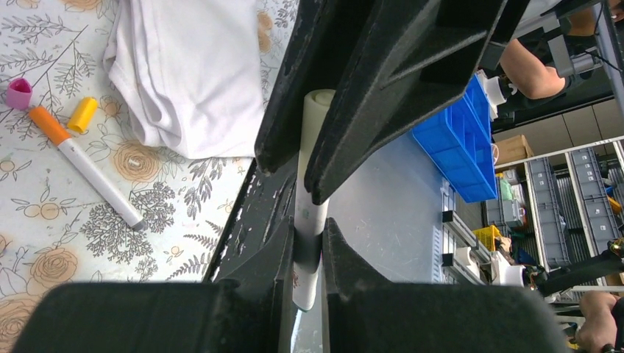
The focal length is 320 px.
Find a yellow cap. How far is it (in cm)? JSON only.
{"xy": [83, 114], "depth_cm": 26.3}
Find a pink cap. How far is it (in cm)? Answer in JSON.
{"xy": [18, 93], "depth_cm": 22.1}
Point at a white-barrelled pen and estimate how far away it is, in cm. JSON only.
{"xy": [310, 212], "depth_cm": 11.1}
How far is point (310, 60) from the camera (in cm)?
8.6
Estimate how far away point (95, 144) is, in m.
0.273
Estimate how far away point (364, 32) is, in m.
0.079
